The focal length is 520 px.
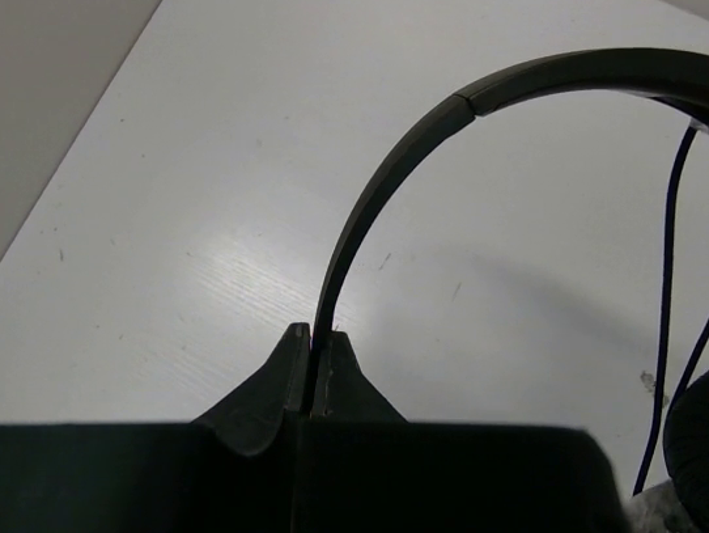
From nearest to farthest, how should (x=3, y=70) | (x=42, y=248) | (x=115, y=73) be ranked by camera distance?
(x=3, y=70)
(x=42, y=248)
(x=115, y=73)

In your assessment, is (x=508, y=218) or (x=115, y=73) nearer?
(x=508, y=218)

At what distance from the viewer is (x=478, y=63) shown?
0.459 m

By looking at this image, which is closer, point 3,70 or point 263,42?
point 3,70

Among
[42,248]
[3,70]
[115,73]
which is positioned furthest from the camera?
[115,73]

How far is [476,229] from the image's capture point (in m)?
0.436

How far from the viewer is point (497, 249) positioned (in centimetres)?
43.3

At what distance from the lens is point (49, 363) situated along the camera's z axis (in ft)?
1.418

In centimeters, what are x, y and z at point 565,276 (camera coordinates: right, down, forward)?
(17.4, 0.9, 42.7)

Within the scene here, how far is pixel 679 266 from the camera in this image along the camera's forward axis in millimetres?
425

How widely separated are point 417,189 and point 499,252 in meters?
0.086

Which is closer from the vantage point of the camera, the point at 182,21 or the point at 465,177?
the point at 465,177

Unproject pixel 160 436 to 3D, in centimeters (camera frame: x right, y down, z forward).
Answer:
(-1.3, 1.1, 3.4)

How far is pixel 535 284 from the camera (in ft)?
1.402

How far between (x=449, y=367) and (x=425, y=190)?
0.491 feet

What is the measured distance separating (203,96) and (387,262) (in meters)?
0.226

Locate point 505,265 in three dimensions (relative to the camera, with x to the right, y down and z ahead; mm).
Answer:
(125, -1, 431)

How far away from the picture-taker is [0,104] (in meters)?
0.386

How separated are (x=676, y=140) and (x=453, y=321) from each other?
0.803ft

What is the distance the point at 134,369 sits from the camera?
42.9 cm

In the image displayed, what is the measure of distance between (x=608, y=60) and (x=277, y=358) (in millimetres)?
94

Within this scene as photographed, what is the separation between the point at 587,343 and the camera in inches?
16.47

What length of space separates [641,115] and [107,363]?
19.82 inches
